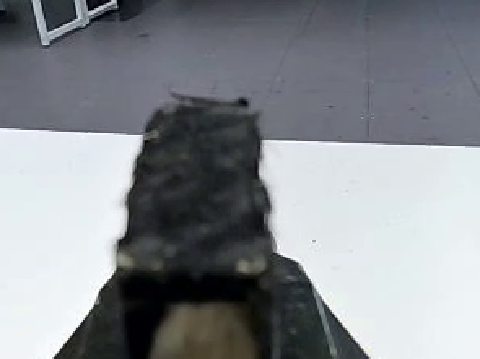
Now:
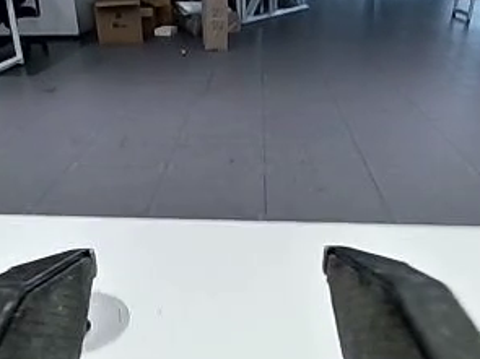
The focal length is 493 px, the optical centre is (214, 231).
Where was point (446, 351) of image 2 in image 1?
on the gripper
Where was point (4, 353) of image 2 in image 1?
on the gripper
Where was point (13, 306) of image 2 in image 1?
on the gripper
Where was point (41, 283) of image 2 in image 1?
on the gripper
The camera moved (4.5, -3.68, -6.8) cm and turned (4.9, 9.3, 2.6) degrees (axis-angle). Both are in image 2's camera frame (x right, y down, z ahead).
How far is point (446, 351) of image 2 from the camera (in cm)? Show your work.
In image 1: it moves with the camera, so can't triangulate
Estimated depth ≈ 6.1 cm
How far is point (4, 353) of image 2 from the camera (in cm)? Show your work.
In image 1: it moves with the camera, so can't triangulate
Estimated depth ≈ 6.4 cm
